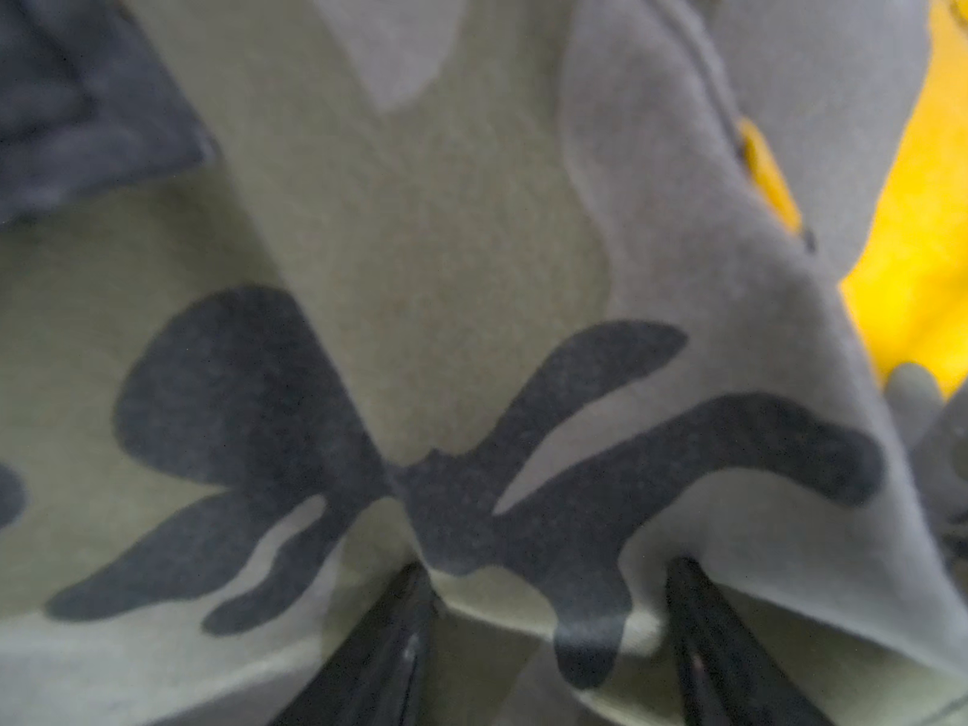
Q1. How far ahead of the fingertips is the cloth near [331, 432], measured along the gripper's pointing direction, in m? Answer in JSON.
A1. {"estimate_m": 0.006}

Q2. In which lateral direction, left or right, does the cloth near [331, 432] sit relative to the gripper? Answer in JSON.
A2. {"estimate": "left"}

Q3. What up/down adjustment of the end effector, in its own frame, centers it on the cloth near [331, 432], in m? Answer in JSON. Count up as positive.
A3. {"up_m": 0.039}

